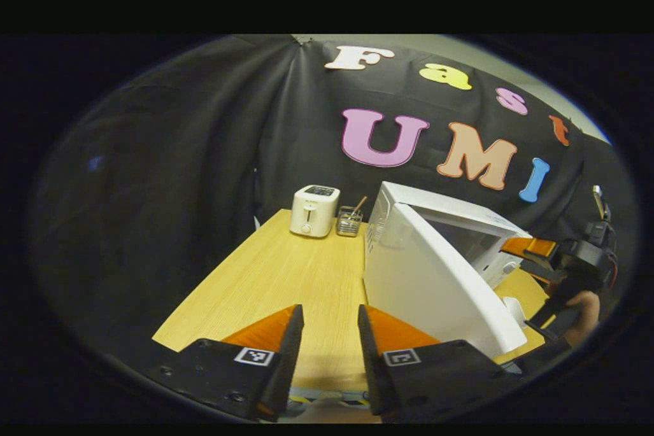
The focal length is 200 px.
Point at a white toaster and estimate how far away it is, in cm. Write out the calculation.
Location: (314, 210)
Edge pixels: (291, 207), (333, 214)
Apparent size = √((333 − 291)² + (214 − 207)²) = 43 px
True size ≈ 12.5 cm
Distance from the camera = focal length × true size / apparent size = 200 × 12.5 / 43 = 58.1 cm
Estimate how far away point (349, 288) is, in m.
0.43
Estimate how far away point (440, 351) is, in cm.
6.5
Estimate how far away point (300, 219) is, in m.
0.59
